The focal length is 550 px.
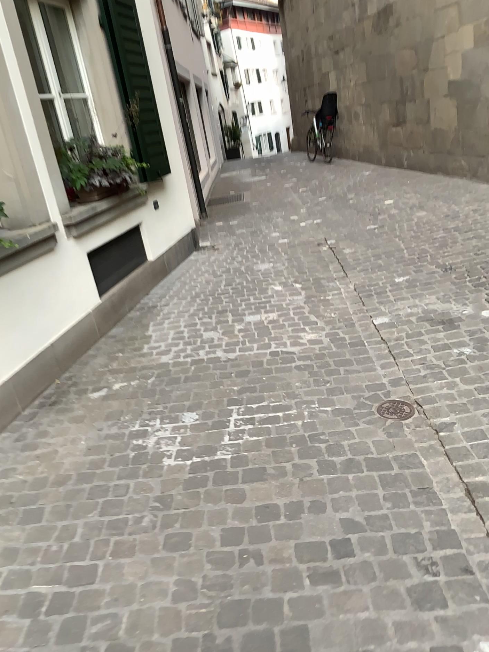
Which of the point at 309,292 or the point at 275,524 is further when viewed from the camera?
the point at 309,292

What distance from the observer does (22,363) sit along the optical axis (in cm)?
310

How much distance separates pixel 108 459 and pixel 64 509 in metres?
0.34

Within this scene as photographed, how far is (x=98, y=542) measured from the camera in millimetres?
2015

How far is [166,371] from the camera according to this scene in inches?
131

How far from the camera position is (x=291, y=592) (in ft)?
5.64

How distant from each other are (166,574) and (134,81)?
4.28 m

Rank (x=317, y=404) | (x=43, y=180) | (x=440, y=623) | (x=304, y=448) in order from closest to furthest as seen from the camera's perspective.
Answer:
(x=440, y=623) → (x=304, y=448) → (x=317, y=404) → (x=43, y=180)

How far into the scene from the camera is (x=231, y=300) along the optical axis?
437 centimetres

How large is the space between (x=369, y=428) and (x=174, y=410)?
101 cm

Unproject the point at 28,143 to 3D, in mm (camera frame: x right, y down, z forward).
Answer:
(-1293, -1088, 3290)

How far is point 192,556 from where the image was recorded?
1.91 metres

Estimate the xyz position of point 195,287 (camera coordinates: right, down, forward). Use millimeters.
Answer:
(-433, -338, 4812)

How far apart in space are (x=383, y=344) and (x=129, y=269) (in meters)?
2.34

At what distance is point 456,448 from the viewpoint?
2.29 m

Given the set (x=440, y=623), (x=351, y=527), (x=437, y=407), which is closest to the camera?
(x=440, y=623)

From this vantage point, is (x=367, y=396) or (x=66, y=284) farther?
(x=66, y=284)

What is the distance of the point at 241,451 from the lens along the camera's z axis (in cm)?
246

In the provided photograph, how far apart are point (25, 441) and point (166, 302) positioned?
6.55ft

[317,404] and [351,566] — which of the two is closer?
[351,566]

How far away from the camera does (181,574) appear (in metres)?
1.84

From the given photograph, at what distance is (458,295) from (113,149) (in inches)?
110

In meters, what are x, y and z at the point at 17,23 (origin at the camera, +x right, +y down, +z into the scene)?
(-1.41, -1.88, 3.43)
